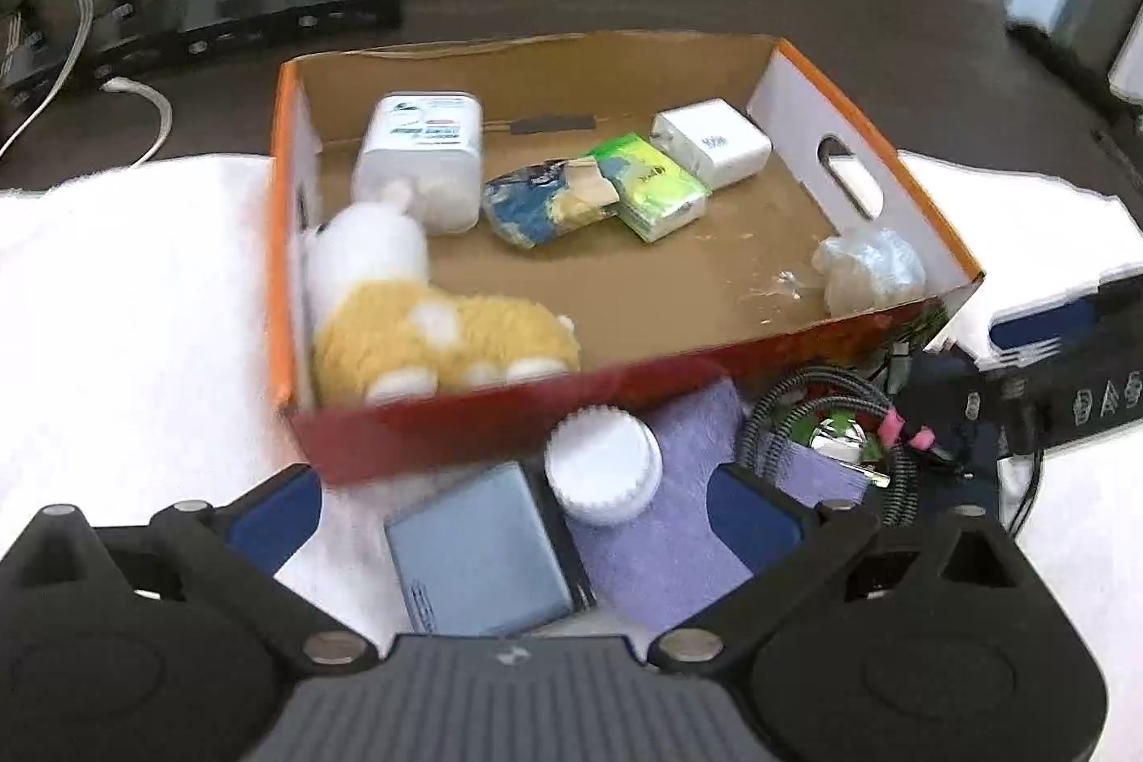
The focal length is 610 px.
1. Using a heat-style depth colormap where near is light and far is dark, would the white-capped jar or the blue-yellow packet located at x=543, y=200 be the lighter patch? Answer the white-capped jar or the blue-yellow packet located at x=543, y=200.
the white-capped jar
2. If I crop a thin strip at a time from the right side, which of the white-capped jar or the yellow-and-white plush toy stays in the picture longer?
the yellow-and-white plush toy
3. If the photo were rotated 360 degrees, which side would the white cloth located at x=71, y=301 end up on, right or left?
left
